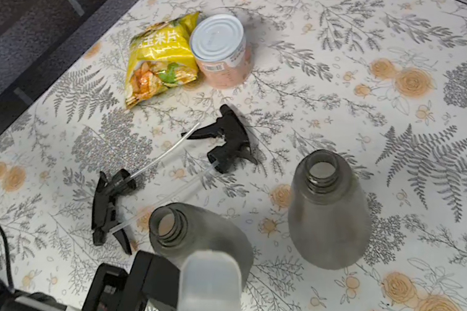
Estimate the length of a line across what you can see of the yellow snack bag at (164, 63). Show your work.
True span ≈ 9.5 cm
Edges: (149, 27), (174, 86)
Span in pixels = √((174 − 149)² + (86 − 27)²) = 64 px
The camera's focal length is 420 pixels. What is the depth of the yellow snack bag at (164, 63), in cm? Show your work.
Depth = focal length × true span ÷ span in pixels = 420 × 9.5 ÷ 64 = 62.3 cm
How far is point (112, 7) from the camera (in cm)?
77.5
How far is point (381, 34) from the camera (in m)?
0.55
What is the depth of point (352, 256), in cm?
41.2
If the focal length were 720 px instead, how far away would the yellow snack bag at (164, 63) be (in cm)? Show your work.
Depth = focal length × true span ÷ span in pixels = 720 × 9.5 ÷ 64 = 106.9 cm
